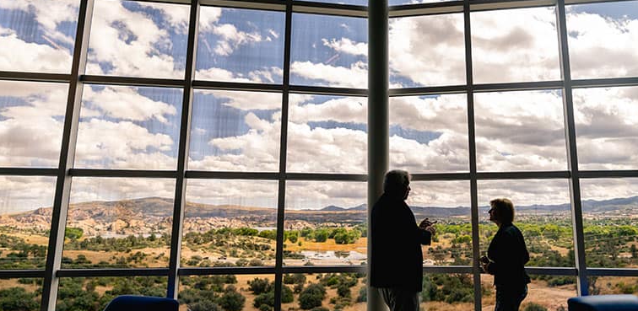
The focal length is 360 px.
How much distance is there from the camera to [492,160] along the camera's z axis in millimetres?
3362

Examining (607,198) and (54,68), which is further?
(54,68)

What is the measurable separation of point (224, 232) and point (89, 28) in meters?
2.42

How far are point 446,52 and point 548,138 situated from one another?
138 cm

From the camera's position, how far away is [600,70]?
3211 mm

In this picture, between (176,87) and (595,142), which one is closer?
(595,142)

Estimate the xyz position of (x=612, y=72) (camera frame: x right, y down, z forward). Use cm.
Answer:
(292, -83, 317)

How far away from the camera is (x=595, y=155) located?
306 centimetres

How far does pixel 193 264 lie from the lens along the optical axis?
11.9 feet

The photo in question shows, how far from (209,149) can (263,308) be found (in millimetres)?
1652

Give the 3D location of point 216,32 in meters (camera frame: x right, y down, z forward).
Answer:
(-0.98, -1.24, 4.10)

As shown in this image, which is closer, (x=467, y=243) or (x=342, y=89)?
(x=467, y=243)

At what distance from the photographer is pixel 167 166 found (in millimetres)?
3789

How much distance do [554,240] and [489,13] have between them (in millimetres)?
2485

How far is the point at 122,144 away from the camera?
3856mm

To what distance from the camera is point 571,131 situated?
3.15 m

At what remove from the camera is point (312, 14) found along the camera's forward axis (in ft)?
13.4

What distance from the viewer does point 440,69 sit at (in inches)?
147

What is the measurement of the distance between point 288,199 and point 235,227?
1.87ft

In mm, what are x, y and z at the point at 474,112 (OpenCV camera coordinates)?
(1633, -439, 3516)

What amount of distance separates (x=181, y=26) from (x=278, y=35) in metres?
0.97
